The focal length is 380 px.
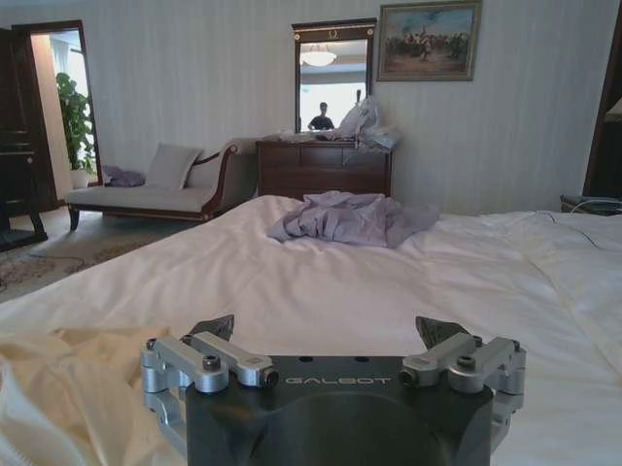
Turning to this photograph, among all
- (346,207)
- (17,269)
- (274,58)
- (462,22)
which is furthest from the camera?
(274,58)

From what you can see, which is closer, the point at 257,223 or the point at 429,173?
the point at 257,223

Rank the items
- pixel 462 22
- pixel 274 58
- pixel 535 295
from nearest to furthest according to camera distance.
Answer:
pixel 535 295 → pixel 462 22 → pixel 274 58

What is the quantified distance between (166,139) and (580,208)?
366.8 cm

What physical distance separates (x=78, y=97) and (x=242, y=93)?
2.37m

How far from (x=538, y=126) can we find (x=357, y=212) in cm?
265.8

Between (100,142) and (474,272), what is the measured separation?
4467 millimetres

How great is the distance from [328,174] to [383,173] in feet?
1.49

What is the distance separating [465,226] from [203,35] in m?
3.30

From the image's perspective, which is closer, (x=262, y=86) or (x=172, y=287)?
(x=172, y=287)

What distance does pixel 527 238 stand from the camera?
3.703 ft

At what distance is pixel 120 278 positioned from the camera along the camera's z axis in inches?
32.88

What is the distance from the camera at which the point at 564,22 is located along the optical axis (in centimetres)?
286.5

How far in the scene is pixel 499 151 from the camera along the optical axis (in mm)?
3204

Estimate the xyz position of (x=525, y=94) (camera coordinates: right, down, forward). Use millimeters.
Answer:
(1753, -1137, 3048)

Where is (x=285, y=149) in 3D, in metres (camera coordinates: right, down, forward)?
(-0.187, -0.721, 3.213)

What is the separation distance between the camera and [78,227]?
3781 mm

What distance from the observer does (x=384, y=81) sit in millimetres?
3304

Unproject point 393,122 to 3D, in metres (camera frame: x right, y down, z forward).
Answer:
(0.758, -1.000, 3.374)

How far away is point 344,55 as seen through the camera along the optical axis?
3311mm

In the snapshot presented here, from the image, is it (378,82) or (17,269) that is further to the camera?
(378,82)

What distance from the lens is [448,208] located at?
342.5 cm

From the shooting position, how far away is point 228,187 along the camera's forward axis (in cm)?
327.3
